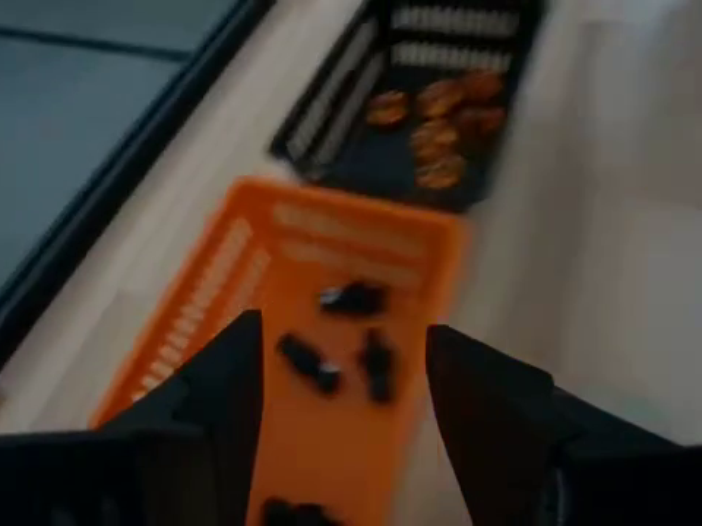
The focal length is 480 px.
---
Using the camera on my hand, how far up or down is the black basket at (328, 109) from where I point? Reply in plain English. Looking through the wrist camera, the vertical separation between the gripper's forward line and the black basket at (328, 109) is 1.9 in up.
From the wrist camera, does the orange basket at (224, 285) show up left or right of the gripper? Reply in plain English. Relative to the end effector, the orange basket at (224, 285) falls on the left.
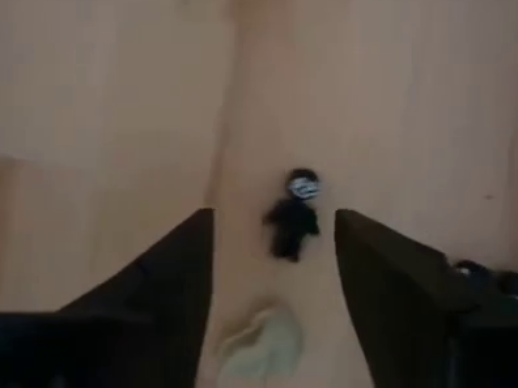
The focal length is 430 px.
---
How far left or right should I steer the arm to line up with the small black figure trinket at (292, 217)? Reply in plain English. The side offset from the fingertips to the small black figure trinket at (292, 217) works out to 0.3 in to the right.
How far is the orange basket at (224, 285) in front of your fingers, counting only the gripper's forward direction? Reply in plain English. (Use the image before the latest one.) The fingertips would draw level with the orange basket at (224, 285) after a forward move of 4.7 in.
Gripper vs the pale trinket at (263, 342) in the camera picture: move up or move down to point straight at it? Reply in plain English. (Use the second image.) For the jaws to point directly at the pale trinket at (263, 342), the camera frame direction is down.
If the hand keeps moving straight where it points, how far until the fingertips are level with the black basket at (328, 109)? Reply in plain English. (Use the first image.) Counting only the direction the gripper points, the black basket at (328, 109) is ahead of the jaw tips by 7.9 in.
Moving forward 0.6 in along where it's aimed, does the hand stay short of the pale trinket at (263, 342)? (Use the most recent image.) yes
